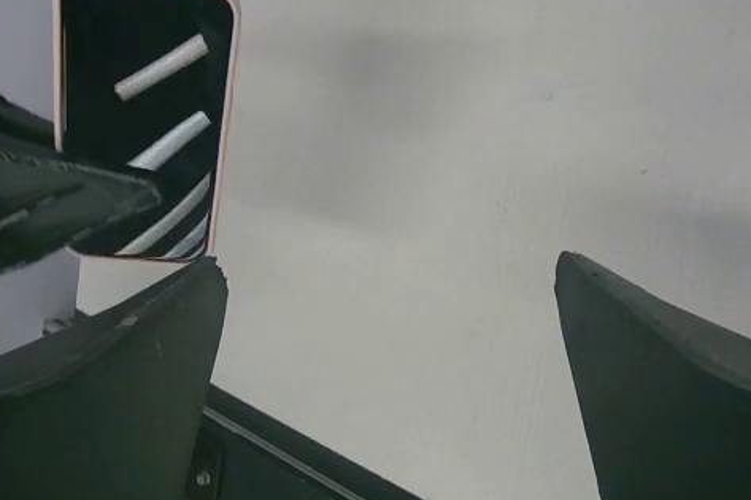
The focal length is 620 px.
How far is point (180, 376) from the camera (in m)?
0.119
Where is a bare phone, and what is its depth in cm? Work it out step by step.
Location: (145, 37)
Edge pixels: (55, 104), (227, 118)
Span in the image = sqrt((227 - 55)^2 + (118 - 104)^2) = 173 px
Actual span ≈ 7.5 cm
Depth = focal length * actual span / span in the image = 620 * 7.5 / 173 = 26.9 cm
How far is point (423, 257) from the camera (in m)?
0.462
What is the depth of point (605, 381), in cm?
11.5
